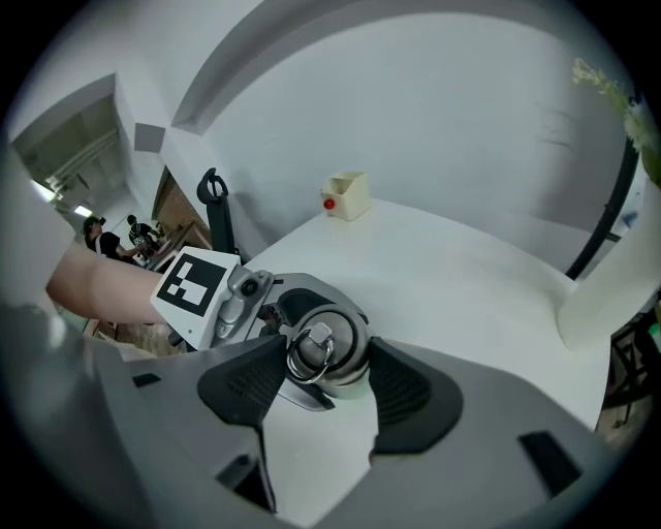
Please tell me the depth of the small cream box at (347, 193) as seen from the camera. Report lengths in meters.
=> 0.376
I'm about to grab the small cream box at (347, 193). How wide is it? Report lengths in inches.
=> 5.1
